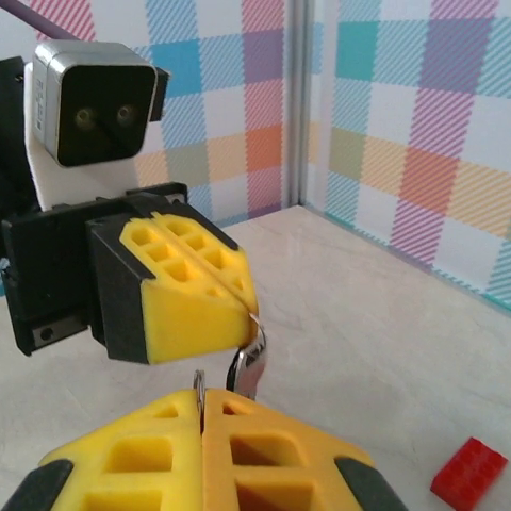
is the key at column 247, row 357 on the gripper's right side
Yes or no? yes
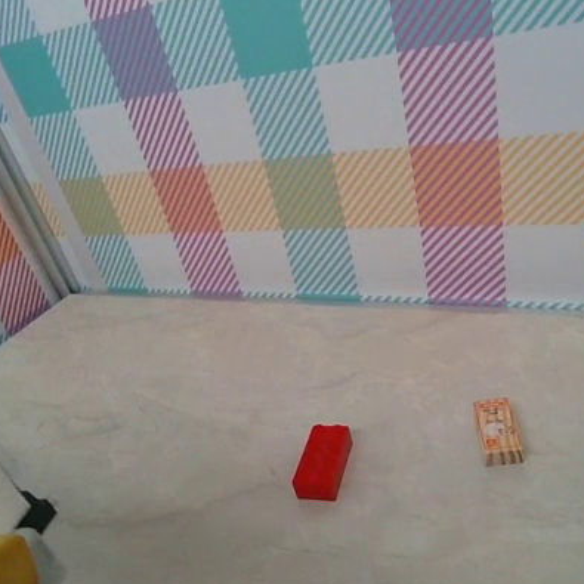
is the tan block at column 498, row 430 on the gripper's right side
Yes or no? yes
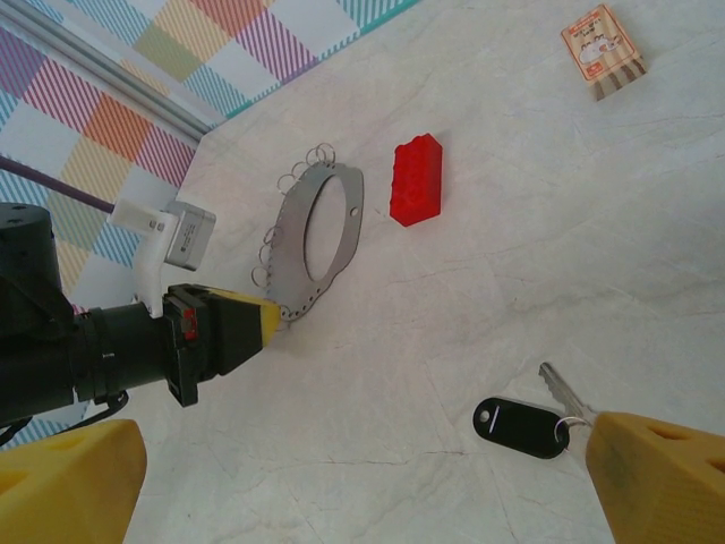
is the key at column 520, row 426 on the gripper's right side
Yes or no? yes
